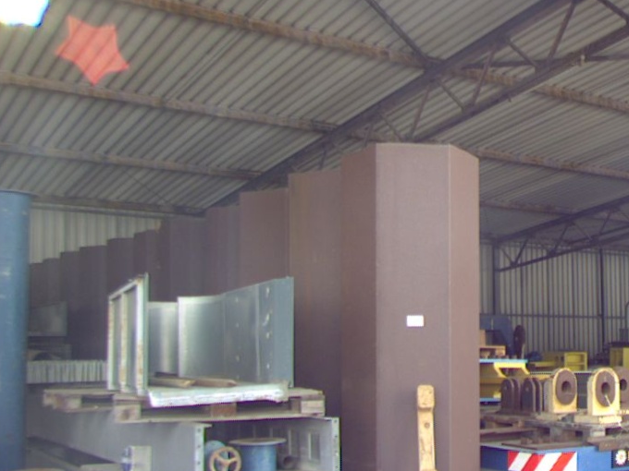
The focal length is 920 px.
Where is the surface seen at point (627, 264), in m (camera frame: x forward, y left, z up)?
(24.93, -8.79, -0.71)

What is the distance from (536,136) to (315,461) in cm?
1068

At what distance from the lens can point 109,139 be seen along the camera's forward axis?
1513 cm

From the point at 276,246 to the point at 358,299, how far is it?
1721mm

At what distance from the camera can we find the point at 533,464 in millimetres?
6102

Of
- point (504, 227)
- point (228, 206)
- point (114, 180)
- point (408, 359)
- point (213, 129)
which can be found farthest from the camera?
point (504, 227)

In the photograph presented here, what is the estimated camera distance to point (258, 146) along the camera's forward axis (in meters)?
15.6

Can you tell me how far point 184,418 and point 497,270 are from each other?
1790cm

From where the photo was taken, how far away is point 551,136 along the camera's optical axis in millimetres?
15301

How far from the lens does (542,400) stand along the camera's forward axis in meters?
7.27

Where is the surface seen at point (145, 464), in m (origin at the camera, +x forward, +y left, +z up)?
(5.88, 1.02, -1.37)

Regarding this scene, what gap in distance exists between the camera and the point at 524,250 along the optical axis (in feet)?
76.4

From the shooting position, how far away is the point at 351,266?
6.30 meters

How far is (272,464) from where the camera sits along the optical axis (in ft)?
18.3

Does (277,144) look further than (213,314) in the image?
Yes

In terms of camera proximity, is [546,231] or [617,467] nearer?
[617,467]

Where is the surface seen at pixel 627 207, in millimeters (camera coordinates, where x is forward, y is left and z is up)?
(20613, -7234, 686)

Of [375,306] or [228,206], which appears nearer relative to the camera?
[375,306]

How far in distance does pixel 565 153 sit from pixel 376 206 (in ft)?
36.6

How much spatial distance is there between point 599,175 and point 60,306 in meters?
10.3

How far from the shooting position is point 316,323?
6.89 metres

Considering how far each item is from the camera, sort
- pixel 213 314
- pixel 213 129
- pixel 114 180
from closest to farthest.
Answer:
1. pixel 213 314
2. pixel 213 129
3. pixel 114 180

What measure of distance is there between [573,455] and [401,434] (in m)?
1.31
